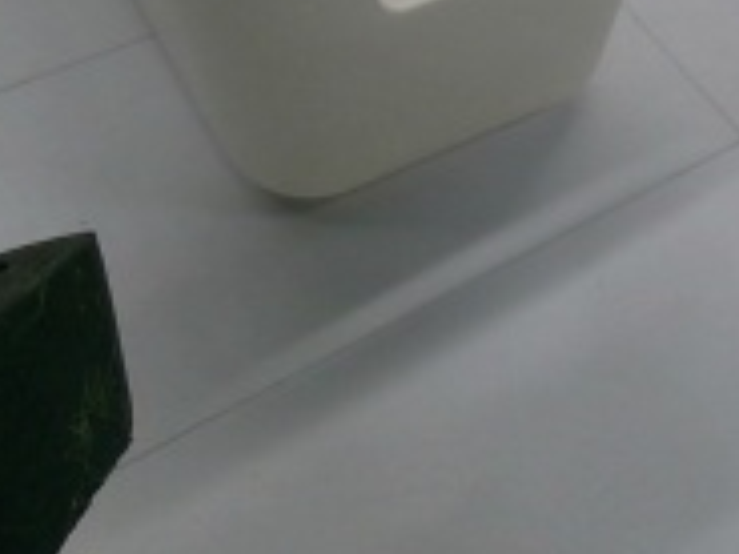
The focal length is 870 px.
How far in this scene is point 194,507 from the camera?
159 millimetres

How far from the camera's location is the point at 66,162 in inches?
7.79

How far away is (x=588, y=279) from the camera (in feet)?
0.591

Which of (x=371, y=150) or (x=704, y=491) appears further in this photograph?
(x=371, y=150)

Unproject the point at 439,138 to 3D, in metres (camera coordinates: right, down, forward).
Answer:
(0.015, -0.029, 0.183)

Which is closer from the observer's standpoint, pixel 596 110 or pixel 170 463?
pixel 170 463

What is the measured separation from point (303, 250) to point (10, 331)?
11.0cm

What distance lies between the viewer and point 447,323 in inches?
6.92

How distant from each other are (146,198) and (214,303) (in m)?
0.030

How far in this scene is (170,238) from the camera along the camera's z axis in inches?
7.39

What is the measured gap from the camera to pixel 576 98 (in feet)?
0.671

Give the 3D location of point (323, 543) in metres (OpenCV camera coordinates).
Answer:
(-0.008, 0.047, 0.155)

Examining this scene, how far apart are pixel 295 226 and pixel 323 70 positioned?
4.6 centimetres

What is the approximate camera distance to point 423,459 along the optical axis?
0.162 meters

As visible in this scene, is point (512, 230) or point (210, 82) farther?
point (512, 230)

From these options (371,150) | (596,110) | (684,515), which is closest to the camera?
(684,515)

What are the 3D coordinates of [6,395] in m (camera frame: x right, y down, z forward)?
(-0.029, 0.010, 0.076)

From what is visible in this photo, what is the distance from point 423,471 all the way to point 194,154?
8.7 centimetres

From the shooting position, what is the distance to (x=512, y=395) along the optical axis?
168 millimetres

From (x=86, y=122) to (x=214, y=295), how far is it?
5.3 cm

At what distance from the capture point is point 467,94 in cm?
17.4

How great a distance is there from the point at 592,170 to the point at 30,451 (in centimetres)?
14.5

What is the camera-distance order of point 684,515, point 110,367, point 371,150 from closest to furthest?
point 110,367 → point 684,515 → point 371,150
